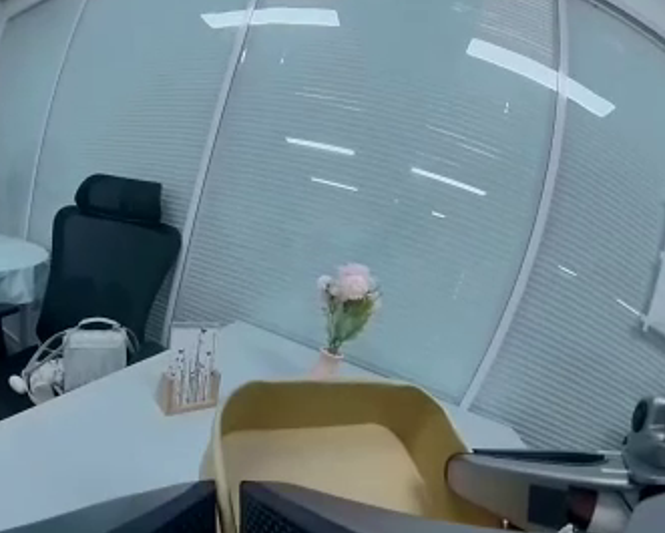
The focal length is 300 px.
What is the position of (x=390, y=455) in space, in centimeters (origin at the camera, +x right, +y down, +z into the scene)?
(4.4, 11.9, 17.9)

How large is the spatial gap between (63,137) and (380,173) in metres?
1.50

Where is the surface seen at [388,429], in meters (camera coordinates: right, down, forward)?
(0.044, 0.109, 0.195)

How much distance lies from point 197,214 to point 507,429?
128.0cm

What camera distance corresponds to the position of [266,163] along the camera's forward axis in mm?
1023

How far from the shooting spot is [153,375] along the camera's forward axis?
45.2cm

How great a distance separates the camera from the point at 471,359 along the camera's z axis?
95.3 centimetres

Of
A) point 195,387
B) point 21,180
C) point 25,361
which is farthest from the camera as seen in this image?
point 21,180

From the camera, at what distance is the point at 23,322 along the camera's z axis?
1.16 m

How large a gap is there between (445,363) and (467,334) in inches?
4.36

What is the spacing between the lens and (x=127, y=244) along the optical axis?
94.1 centimetres

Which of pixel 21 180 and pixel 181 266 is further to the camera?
pixel 21 180

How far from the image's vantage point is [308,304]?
1.00 metres

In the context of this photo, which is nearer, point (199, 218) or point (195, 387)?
point (195, 387)

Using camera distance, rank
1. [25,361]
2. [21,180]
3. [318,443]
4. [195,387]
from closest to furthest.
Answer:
[318,443]
[195,387]
[25,361]
[21,180]

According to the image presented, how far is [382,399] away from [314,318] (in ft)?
2.69

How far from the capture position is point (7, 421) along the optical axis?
19.2 centimetres

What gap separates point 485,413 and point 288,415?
1.04m

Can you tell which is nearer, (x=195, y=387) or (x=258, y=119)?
(x=195, y=387)

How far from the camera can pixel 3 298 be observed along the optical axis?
2.092 ft

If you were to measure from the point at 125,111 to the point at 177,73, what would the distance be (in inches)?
11.31

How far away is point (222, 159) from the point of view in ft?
3.40

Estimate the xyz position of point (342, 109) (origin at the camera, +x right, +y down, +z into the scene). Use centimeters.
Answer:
(5.1, -51.1, 100.2)
